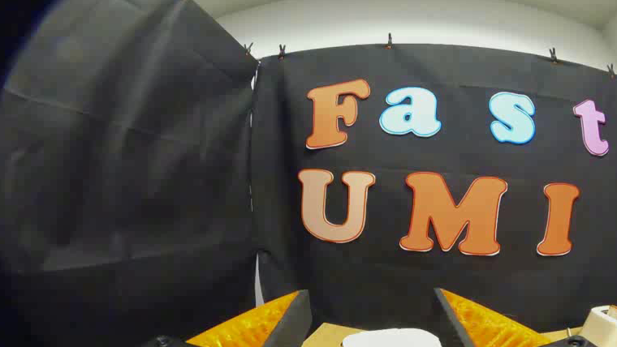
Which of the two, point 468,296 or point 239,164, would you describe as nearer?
point 468,296

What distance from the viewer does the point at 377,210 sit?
0.855 m

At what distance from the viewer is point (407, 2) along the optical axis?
3.465 feet

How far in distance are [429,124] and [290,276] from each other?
89.2cm

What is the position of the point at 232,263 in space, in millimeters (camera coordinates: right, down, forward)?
(-315, 390, 938)

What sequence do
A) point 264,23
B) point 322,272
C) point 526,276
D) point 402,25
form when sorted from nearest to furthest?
1. point 526,276
2. point 322,272
3. point 402,25
4. point 264,23

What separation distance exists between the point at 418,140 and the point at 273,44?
0.997 m

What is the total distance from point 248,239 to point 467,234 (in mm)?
851

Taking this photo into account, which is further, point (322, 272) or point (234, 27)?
point (234, 27)

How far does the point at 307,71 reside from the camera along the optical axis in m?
1.087

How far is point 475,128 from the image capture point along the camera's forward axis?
760 mm

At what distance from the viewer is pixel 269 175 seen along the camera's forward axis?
1093mm

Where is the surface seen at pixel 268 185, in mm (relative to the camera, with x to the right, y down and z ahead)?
(-172, 54, 1088)

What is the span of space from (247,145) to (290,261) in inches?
23.32

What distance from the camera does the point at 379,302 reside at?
2.622 ft

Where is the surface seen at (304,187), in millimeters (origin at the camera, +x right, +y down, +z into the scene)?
(-18, 61, 992)

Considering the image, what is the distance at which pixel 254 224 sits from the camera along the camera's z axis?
1085 millimetres

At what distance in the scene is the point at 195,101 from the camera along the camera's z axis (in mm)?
859

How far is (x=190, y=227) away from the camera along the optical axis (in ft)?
2.587

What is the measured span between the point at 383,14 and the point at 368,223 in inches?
46.24

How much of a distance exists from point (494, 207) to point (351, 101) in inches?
27.26

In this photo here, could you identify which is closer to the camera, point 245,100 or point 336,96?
point 336,96

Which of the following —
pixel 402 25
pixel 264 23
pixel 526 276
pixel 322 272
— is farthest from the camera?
pixel 264 23
